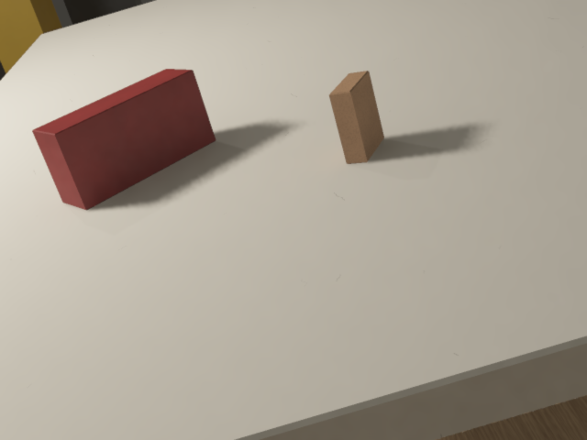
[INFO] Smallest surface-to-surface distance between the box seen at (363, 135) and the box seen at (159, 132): 14.9 cm
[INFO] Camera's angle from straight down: 65 deg
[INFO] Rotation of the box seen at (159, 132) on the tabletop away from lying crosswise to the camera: 42 deg
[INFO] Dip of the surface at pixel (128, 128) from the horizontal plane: 90 deg
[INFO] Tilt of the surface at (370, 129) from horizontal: 90 deg
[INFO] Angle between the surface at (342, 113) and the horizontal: 90 deg
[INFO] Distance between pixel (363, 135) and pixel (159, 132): 18.3 cm
